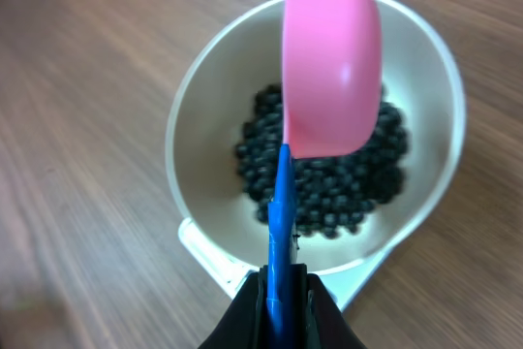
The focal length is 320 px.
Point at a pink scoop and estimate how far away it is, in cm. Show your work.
Position in the image: (332, 27)
Endpoints: (283, 79), (380, 79)
Span in the image = 380 - 283 = 97 px
Actual span ~ 3.5 cm
Depth = focal length * actual span / span in the image = 320 * 3.5 / 97 = 11.5 cm
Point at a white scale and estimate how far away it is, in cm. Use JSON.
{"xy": [343, 282], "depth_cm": 22.2}
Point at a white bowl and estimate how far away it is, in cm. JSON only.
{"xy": [235, 66], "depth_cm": 22.2}
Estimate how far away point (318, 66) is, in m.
0.11
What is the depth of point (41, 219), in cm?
38.2
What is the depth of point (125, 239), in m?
0.33
